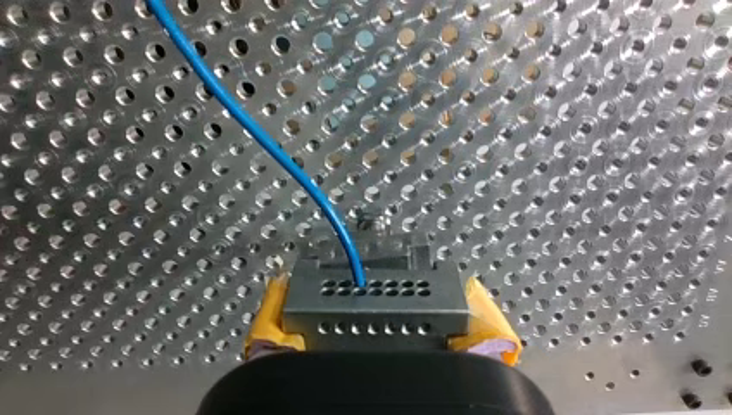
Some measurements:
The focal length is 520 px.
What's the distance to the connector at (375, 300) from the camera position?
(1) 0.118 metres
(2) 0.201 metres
1
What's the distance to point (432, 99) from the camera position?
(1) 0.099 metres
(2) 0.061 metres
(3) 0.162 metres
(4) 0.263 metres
4
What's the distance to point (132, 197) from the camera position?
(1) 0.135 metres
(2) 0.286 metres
2
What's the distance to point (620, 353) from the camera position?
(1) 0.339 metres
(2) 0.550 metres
1
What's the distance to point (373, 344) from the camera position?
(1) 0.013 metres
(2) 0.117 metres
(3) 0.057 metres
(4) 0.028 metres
2
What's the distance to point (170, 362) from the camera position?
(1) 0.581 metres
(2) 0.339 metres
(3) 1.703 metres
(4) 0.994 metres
2
